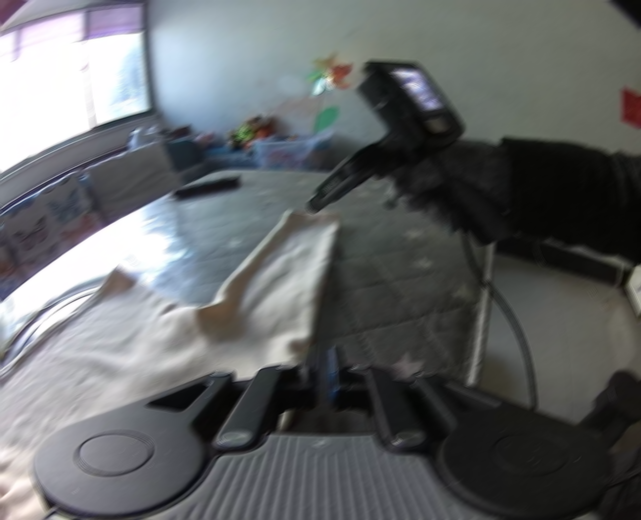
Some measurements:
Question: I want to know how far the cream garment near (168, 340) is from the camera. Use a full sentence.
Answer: The cream garment near (168, 340) appears at a camera distance of 227 mm.

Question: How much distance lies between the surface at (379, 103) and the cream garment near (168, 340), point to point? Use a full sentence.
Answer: The Euclidean distance from the surface at (379, 103) to the cream garment near (168, 340) measures 261 mm.

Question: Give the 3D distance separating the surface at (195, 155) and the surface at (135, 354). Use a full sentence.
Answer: As the crow flies, the surface at (195, 155) to the surface at (135, 354) is 2213 mm.

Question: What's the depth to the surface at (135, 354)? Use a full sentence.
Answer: The z-distance from the camera to the surface at (135, 354) is 221 mm.

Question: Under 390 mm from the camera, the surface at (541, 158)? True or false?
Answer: true

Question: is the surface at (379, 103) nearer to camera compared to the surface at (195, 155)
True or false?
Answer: true

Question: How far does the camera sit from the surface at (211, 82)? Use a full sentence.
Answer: The range from the camera to the surface at (211, 82) is 1867 mm.

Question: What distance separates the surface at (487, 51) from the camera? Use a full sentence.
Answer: Relative to the camera, the surface at (487, 51) sits at a depth of 983 mm.

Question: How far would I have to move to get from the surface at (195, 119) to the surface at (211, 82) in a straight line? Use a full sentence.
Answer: A string stretched from the surface at (195, 119) to the surface at (211, 82) would measure 391 mm.

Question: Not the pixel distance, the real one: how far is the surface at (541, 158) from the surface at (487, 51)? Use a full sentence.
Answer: The direct distance between the surface at (541, 158) and the surface at (487, 51) works out to 1444 mm.

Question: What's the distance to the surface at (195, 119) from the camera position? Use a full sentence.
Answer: Relative to the camera, the surface at (195, 119) sits at a depth of 2145 mm.

